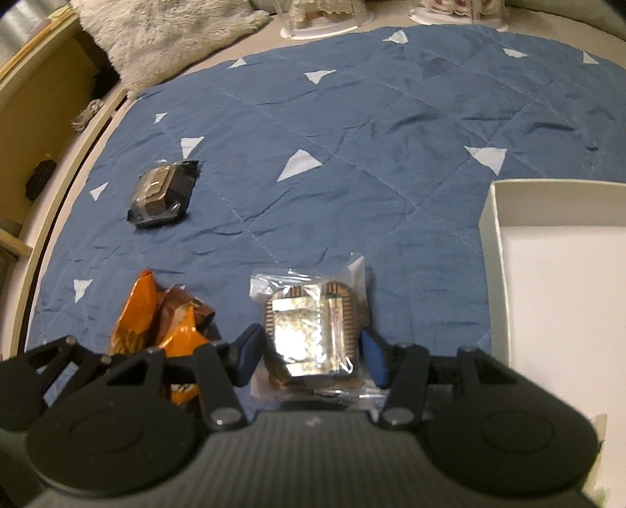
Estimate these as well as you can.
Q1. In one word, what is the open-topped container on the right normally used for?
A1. Storage

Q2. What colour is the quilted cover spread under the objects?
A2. Blue with white triangles

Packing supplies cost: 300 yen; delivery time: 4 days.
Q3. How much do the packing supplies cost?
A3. 300 yen

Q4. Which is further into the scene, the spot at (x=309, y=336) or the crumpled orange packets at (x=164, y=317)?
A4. crumpled orange packets

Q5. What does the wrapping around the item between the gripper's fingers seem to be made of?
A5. It seems to be made of clear plastic.

